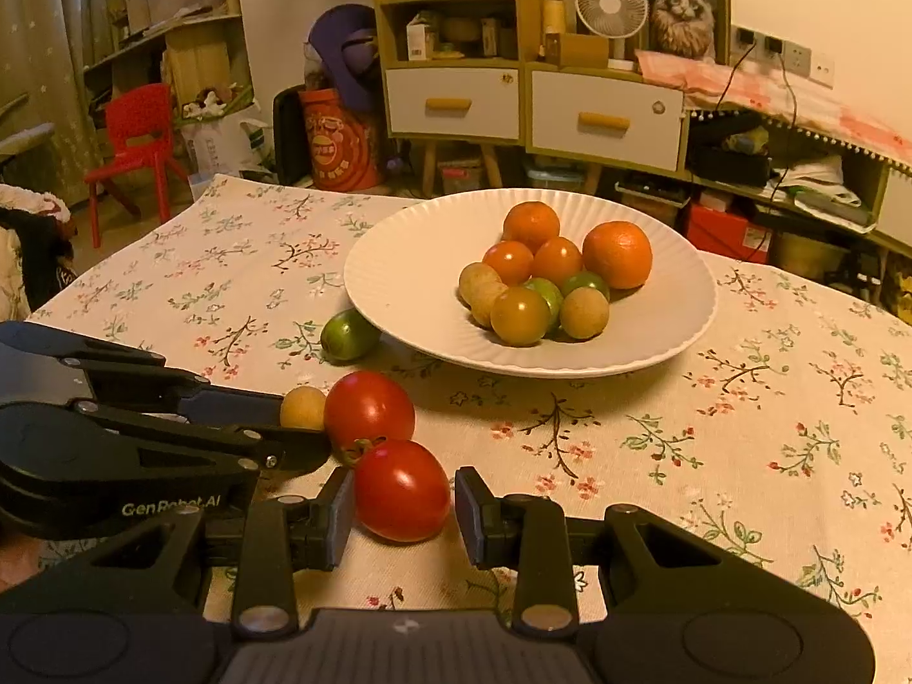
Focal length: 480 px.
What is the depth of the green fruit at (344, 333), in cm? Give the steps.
Real size ≈ 2.6 cm
Endpoints: (330, 319), (364, 354)
Size in pixels = sqrt((364 - 330)^2 + (354 - 319)^2) = 49 px
Distance = focal length * real size / size in pixels = 480 * 2.6 / 49 = 25.5 cm
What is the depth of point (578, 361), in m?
0.202
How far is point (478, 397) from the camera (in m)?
0.225
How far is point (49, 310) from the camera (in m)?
0.361
